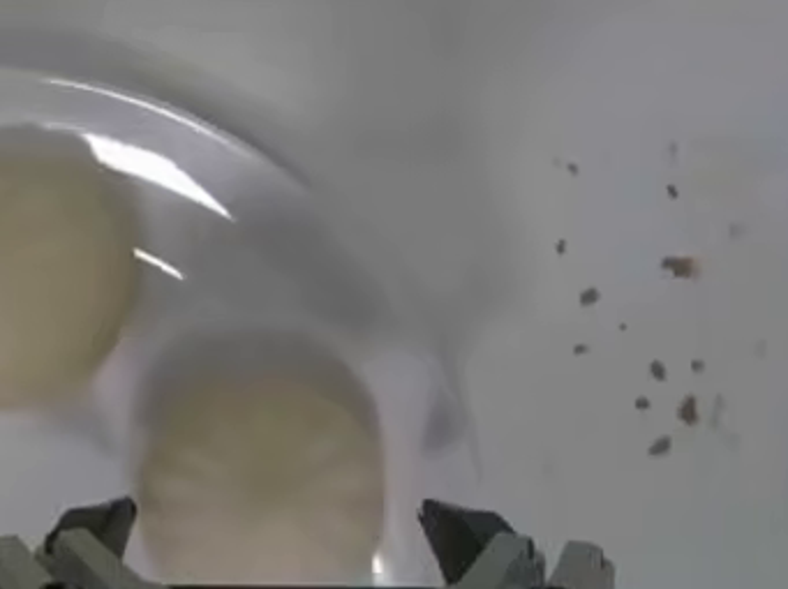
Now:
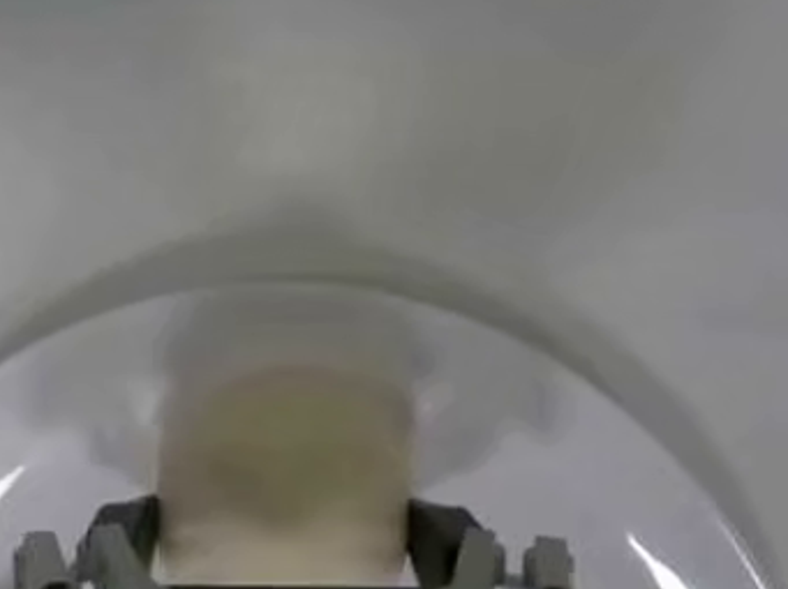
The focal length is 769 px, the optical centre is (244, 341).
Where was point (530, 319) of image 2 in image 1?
[253, 135]
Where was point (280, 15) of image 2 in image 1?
out of view
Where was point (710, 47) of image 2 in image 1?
out of view
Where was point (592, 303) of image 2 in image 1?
[309, 123]
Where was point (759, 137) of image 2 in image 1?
out of view
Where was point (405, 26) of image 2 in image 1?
out of view
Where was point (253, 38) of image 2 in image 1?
out of view
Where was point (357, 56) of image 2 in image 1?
out of view
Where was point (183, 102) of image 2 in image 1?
out of view
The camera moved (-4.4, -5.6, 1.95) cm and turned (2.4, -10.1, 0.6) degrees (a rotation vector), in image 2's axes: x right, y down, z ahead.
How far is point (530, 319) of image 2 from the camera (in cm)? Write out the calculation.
In image 1: (253, 135)
Lens distortion: small
Without the rotation = (253, 135) rotated by (-2.4, 10.1, -0.6) degrees = (387, 165)
Shift in y = 165 − 319 = -154 px
Pixels from centre = 165 − 341 = -176 px
Depth = (focal length × move down − pixels from centre × move ahead) ÷ shift = (769 × (-5.6) − (-176) × 1.95) ÷ (-154) = (-4306.4 − (-343.2)) ÷ (-154) = -3963.2 ÷ (-154) = 25.7 cm
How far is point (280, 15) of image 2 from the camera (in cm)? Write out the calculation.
In image 1: out of view, so can't triangulate
Depth by eye ≈ 26.9 cm
